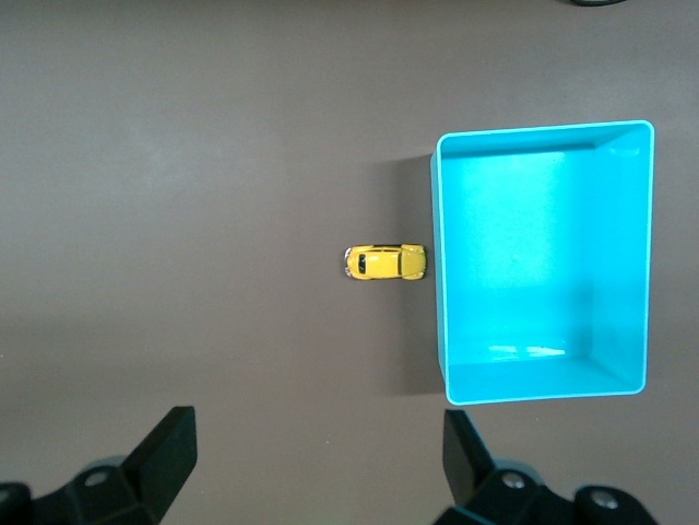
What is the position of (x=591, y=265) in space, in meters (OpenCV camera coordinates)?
(0.334, 0.001, 0.587)

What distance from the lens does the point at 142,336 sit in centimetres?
61.0

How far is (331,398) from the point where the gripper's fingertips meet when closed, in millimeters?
477

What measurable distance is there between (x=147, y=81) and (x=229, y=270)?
0.899 ft

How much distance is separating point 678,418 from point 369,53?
683 mm

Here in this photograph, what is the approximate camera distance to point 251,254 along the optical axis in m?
0.591

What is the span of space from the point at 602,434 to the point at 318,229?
0.517 meters

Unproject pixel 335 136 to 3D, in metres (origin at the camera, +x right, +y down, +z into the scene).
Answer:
(-0.022, -0.171, 0.566)

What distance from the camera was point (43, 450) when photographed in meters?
0.638

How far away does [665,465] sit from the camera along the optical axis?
0.628 m

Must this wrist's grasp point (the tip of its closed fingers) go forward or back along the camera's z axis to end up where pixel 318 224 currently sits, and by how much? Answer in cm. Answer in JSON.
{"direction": "forward", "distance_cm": 42.0}

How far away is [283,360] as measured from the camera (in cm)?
61.3

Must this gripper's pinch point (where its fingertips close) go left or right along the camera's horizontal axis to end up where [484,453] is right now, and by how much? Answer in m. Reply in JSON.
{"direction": "right", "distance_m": 0.048}

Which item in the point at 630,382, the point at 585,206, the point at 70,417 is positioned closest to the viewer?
the point at 630,382

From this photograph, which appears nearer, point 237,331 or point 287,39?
point 287,39

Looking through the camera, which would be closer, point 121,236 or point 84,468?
point 121,236

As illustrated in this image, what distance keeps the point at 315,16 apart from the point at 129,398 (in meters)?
0.598

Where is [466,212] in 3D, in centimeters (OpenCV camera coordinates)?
(15.7, -7.1, 57.9)

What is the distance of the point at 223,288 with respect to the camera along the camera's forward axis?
1.963 feet

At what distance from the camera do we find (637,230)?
498 millimetres

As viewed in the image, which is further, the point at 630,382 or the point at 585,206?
the point at 585,206

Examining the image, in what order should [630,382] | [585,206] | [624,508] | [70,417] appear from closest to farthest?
[624,508] → [630,382] → [585,206] → [70,417]

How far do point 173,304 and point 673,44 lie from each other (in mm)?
756

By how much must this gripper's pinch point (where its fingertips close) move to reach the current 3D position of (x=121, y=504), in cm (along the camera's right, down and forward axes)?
(-4.1, -0.5, -6.9)

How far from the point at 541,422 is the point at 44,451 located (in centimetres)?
75.1

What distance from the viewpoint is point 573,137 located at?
1.719 feet

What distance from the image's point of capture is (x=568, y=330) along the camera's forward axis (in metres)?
0.601
